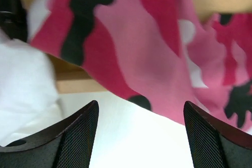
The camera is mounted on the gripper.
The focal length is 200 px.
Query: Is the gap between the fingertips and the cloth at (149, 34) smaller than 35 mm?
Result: nope
